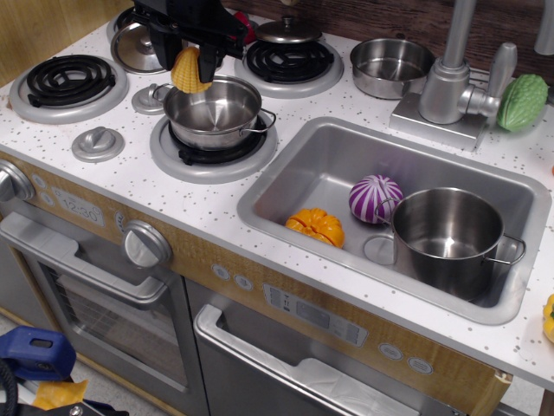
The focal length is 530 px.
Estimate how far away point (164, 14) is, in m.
0.422
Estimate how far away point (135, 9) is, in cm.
44.4
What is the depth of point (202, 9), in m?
0.413
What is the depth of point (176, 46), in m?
0.476
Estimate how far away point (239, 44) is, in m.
0.433
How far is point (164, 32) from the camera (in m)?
0.440
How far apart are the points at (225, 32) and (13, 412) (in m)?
0.303
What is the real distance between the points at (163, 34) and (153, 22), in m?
0.011
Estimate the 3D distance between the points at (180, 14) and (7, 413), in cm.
30.4
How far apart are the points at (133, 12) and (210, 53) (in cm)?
7.5
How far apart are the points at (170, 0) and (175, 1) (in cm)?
0.4
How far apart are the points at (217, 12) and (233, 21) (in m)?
0.015
